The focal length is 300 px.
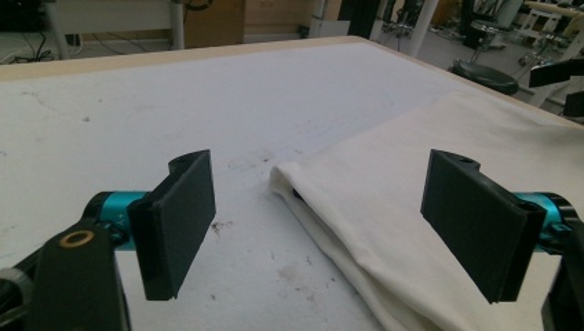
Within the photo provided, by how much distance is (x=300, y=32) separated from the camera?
3018 millimetres

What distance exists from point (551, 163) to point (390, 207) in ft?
0.768

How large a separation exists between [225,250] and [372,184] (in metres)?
0.127

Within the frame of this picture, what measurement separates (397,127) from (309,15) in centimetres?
307.3

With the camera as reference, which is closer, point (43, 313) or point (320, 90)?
point (43, 313)

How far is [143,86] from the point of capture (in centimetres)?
30.3

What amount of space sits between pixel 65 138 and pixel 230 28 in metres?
2.355

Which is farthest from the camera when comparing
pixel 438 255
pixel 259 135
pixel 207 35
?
pixel 207 35

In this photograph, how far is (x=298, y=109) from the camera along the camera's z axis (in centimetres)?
31.9

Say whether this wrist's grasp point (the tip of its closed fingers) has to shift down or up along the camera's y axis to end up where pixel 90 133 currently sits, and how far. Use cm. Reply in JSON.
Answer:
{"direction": "up", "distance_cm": 3.2}

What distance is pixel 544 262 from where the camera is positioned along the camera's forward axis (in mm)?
199

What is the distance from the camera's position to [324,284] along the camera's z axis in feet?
0.526

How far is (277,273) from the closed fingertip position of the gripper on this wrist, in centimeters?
7.1

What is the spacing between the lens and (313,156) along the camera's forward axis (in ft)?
0.831

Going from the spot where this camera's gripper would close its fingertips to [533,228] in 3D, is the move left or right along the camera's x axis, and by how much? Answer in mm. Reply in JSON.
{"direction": "right", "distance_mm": 45}

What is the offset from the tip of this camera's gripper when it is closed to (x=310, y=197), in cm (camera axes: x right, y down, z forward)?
(0.2, 1.2, 7.1)

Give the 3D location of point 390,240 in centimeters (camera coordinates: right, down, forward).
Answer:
(6.3, 4.8, 19.2)

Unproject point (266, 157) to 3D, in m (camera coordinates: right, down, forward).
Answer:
(-0.021, -0.006, 0.242)

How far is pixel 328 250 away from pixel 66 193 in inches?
6.34

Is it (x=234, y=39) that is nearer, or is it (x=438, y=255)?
(x=438, y=255)

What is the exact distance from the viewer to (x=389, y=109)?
0.360m

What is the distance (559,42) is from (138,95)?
468.1 centimetres

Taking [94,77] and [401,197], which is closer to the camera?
[401,197]

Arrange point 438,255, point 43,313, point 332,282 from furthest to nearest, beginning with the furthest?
point 438,255 → point 332,282 → point 43,313

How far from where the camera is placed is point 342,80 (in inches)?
16.07

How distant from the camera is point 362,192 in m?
0.226

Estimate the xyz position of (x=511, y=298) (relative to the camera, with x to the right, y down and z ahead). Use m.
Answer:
(0.054, 0.033, 0.073)
